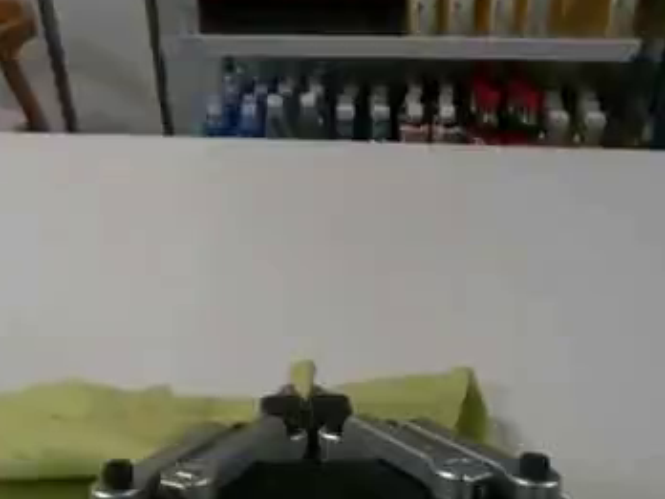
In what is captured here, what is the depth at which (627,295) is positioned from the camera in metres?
0.41

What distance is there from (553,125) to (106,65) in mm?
1402

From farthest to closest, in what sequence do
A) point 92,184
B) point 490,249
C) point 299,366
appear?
point 92,184
point 490,249
point 299,366

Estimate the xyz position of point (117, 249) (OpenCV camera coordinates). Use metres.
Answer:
(-0.160, 0.000, 0.460)

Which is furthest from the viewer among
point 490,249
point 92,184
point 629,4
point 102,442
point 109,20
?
point 109,20

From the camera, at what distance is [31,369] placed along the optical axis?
1.136 ft

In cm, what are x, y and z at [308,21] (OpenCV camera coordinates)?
(-5.1, -46.0, 130.0)

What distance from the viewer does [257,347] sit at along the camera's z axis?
1.193 ft

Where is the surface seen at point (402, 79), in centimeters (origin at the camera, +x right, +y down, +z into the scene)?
(16.1, -39.8, 151.7)

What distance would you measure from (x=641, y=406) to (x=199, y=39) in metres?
1.19

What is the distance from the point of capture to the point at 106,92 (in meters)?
2.05

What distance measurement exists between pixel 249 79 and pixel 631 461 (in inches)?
53.95

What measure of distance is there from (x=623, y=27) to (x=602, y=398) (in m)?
1.09

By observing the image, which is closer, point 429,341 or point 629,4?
point 429,341

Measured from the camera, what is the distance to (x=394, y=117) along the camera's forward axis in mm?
1413

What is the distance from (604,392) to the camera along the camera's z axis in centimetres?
33.2

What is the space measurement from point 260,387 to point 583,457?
0.16 meters

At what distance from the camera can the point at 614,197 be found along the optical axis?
1.710ft

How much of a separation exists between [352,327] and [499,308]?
3.64 inches

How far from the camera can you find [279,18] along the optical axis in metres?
1.31

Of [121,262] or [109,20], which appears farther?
[109,20]

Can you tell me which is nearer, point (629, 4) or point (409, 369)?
point (409, 369)

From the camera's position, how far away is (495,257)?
0.45m
